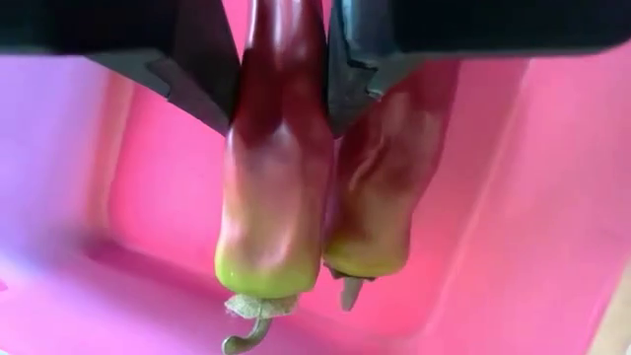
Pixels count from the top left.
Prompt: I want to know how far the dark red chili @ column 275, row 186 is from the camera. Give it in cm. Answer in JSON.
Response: {"value_cm": 8.4}

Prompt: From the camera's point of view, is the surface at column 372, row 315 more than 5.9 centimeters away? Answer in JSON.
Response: {"value": true}

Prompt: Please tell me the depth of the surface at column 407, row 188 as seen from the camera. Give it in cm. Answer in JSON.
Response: {"value_cm": 9.8}

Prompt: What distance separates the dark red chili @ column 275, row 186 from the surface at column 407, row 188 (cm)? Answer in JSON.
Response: {"value_cm": 4.1}

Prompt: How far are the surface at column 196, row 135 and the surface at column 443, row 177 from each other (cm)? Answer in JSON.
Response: {"value_cm": 11.1}

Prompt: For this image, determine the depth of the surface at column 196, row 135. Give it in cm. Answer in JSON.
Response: {"value_cm": 14.6}

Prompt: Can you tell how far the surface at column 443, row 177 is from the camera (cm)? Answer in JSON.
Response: {"value_cm": 13.7}

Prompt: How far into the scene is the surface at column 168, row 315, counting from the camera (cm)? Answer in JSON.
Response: {"value_cm": 13.2}

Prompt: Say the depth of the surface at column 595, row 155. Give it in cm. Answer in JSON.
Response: {"value_cm": 13.1}

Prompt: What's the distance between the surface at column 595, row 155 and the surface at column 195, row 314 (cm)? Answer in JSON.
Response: {"value_cm": 17.9}

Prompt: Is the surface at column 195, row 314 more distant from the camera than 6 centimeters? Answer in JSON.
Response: {"value": true}

